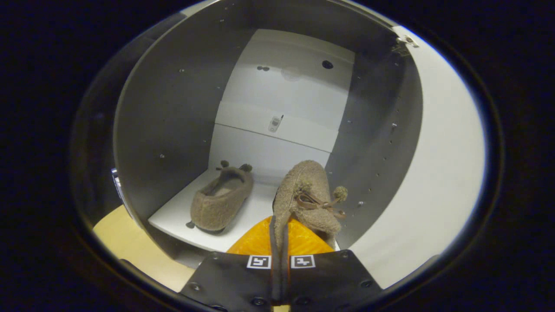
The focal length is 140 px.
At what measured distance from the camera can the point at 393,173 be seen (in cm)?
15.0

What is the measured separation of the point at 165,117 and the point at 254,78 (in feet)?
0.785

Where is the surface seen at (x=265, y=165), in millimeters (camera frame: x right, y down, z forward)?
(-41, 11, 365)

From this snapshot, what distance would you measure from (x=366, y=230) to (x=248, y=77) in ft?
1.424

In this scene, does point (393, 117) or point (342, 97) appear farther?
point (342, 97)

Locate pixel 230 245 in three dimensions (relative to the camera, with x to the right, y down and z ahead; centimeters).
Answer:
(-7.2, 13.6, 15.7)

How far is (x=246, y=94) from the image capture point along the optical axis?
0.303 m

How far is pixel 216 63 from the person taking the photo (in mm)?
201

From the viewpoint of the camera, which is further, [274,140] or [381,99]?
[274,140]

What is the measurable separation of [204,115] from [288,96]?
20.5 centimetres

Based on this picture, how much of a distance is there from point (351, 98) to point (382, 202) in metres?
0.310

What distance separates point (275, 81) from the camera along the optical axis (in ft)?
0.986

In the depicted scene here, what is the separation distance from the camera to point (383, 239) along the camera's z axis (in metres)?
0.117

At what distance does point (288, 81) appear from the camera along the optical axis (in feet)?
0.998

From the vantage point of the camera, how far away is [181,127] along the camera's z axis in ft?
0.653

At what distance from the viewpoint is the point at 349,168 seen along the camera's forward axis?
280 millimetres

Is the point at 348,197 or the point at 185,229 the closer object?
the point at 185,229
